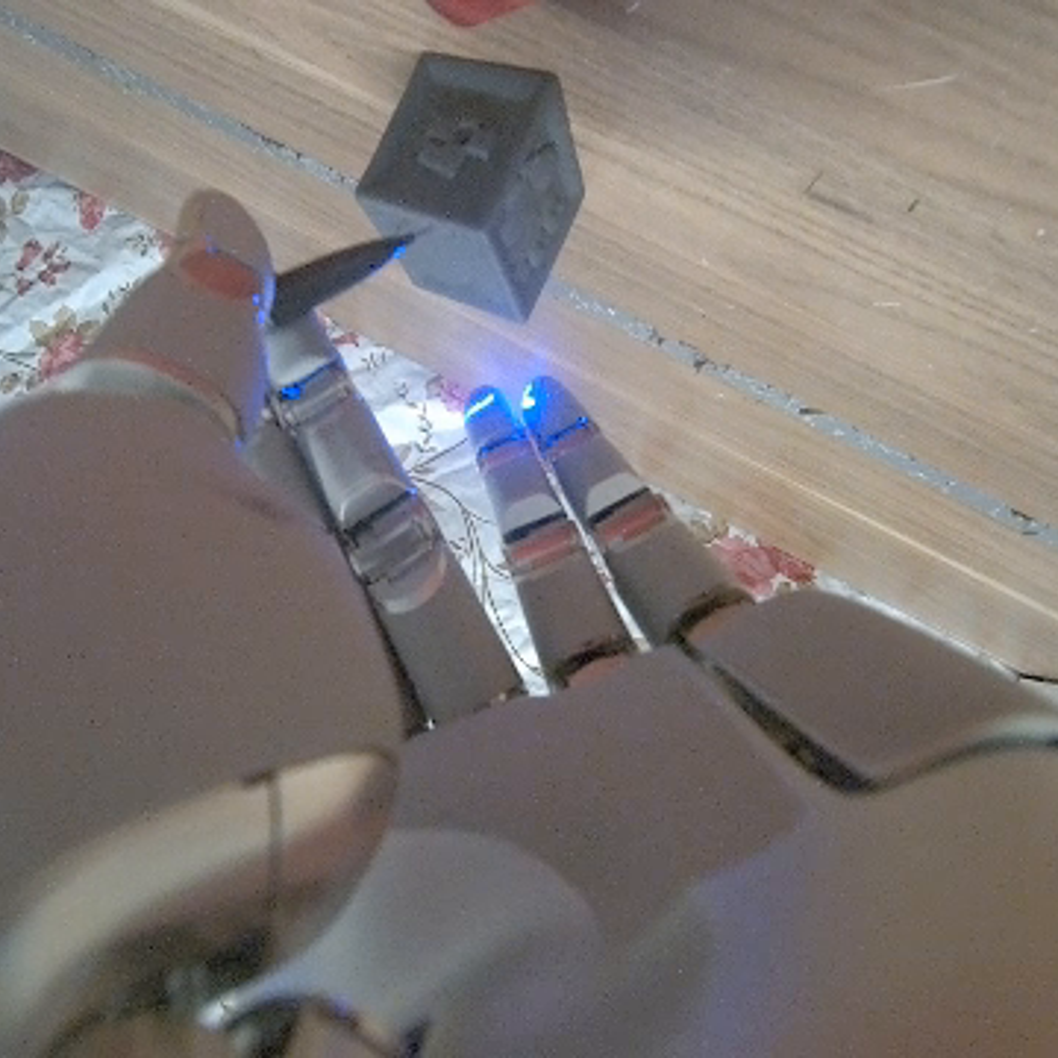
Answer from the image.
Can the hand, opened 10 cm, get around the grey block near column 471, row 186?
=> yes
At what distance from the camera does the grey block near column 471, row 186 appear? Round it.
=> The depth is 0.21 m.
